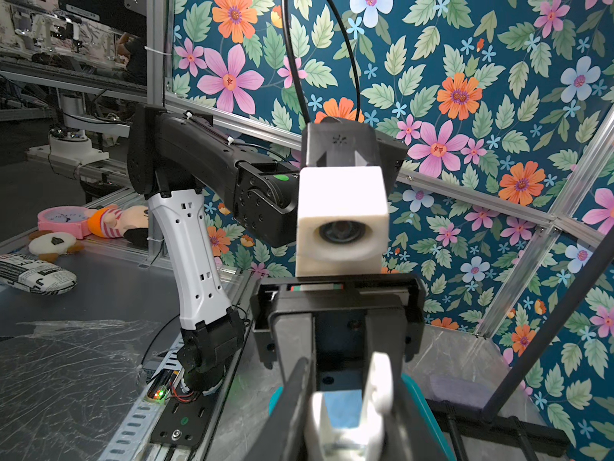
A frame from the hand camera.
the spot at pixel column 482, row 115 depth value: 554 millimeters
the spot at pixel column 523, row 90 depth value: 524 millimeters
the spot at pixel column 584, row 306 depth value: 530 millimeters
